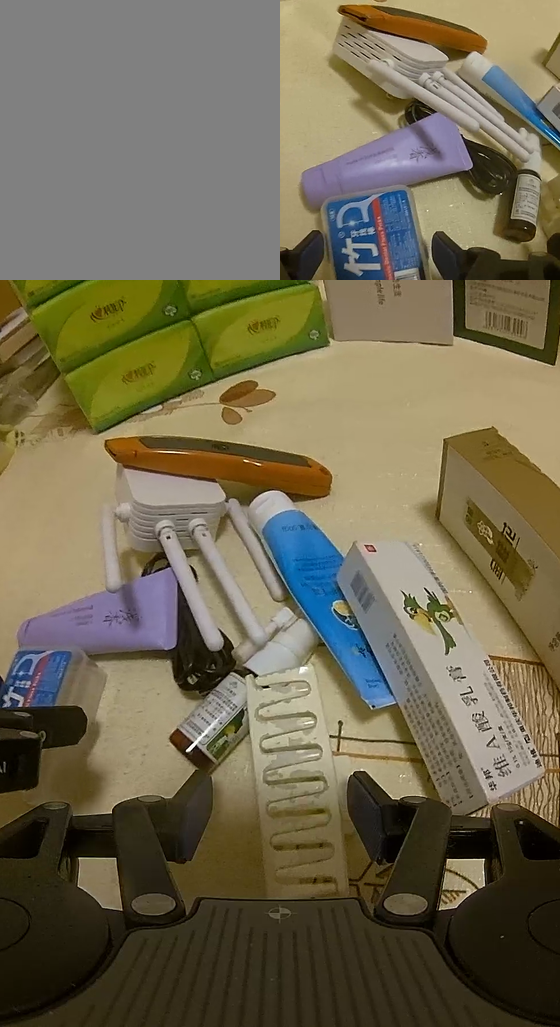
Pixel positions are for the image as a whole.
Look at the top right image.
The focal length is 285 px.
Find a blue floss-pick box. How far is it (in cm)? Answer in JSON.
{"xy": [375, 238], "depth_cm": 14.6}
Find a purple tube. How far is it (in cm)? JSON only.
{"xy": [386, 157], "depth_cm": 18.0}
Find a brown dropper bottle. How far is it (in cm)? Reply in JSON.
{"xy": [523, 207], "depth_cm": 16.9}
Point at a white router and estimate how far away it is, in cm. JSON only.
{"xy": [386, 47], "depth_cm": 18.9}
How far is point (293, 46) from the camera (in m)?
0.259
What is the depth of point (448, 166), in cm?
18.6
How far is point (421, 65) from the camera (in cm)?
18.9
